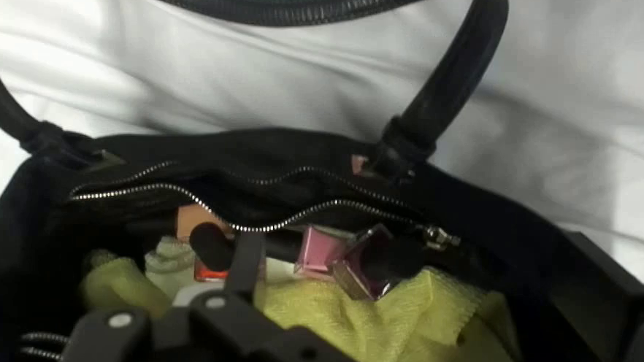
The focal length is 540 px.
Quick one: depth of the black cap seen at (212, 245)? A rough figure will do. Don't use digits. two hundred seventy-seven millimetres
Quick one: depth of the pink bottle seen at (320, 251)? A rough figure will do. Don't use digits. two hundred ninety-one millimetres
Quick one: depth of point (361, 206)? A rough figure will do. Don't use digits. two hundred fifty-seven millimetres
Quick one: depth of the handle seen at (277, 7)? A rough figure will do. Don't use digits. two hundred seventy-three millimetres
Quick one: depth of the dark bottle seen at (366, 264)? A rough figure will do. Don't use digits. two hundred eighty-five millimetres
